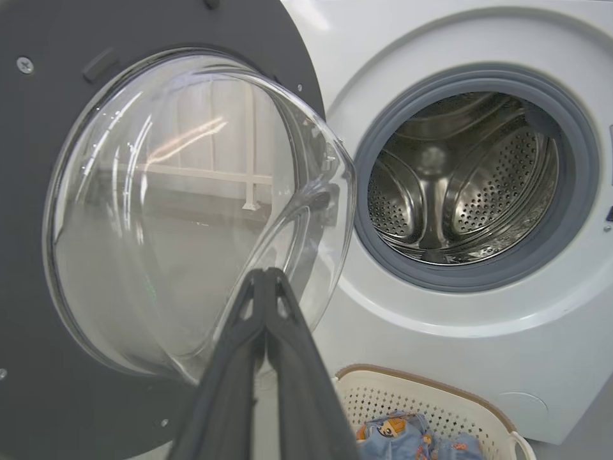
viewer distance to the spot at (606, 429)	646 millimeters
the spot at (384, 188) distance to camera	799 millimeters
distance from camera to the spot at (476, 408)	525 millimeters
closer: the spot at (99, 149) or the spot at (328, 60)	the spot at (99, 149)
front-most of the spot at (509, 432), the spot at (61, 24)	the spot at (61, 24)
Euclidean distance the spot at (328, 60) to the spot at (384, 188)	436 millimeters
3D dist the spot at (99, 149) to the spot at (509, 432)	621 millimeters
